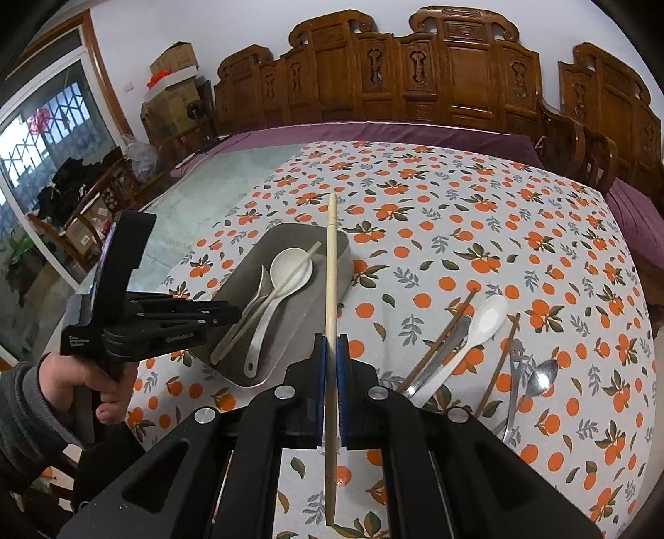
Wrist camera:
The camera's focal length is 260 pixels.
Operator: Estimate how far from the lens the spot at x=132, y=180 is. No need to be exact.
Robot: ~112 cm
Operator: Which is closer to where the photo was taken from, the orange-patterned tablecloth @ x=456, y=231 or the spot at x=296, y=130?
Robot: the orange-patterned tablecloth @ x=456, y=231
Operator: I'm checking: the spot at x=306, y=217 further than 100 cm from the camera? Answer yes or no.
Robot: no
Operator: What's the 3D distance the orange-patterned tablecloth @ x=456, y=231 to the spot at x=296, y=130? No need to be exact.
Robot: ~122 cm
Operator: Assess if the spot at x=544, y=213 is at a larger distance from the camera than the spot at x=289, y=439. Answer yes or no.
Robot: yes
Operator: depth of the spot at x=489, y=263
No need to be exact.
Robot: ~29 cm
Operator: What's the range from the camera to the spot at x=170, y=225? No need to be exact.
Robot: ~58 cm
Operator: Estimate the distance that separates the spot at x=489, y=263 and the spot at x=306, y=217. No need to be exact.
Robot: ~30 cm
